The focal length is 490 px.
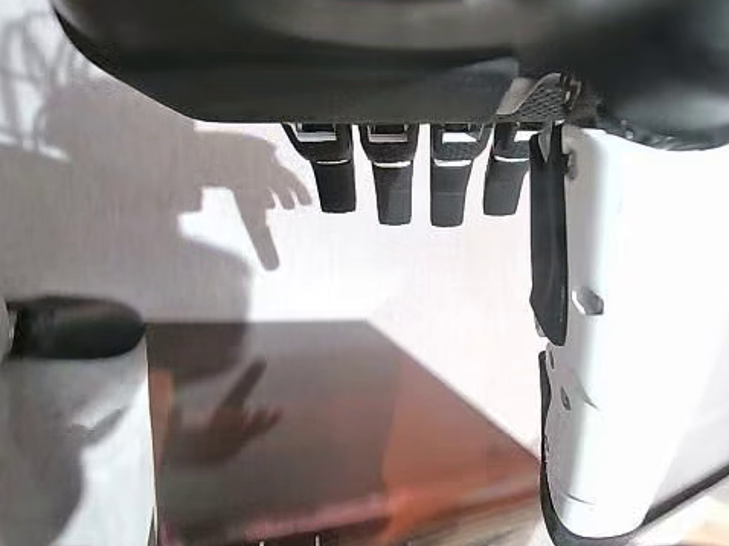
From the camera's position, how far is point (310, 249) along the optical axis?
665 millimetres

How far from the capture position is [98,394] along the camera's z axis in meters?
0.572

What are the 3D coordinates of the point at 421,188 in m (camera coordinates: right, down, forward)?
(0.086, -0.126, 0.727)

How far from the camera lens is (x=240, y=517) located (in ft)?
0.972

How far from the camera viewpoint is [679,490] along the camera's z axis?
1.007m

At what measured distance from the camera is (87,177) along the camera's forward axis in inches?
22.22

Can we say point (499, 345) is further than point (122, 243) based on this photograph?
Yes

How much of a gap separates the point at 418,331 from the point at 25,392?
18.12 inches

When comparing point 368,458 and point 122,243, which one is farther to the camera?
point 122,243

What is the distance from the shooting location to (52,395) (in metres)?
0.557

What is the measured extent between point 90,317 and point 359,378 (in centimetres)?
28.1

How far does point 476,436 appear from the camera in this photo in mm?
407

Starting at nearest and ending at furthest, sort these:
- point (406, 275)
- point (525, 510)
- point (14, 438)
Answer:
point (525, 510)
point (14, 438)
point (406, 275)

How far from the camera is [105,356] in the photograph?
56.3 centimetres

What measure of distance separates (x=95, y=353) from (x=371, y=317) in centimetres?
32.4

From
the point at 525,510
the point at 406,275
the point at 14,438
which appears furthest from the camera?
the point at 406,275

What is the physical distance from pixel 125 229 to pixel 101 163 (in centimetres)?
7.4

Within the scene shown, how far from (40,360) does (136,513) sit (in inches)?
7.82

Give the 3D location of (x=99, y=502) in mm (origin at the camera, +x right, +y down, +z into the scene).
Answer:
(-279, 245, 575)

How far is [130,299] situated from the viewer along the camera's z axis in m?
0.585

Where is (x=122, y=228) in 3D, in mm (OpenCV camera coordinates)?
(-263, -50, 579)

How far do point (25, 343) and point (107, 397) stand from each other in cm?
10.1

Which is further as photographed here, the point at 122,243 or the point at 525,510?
the point at 122,243
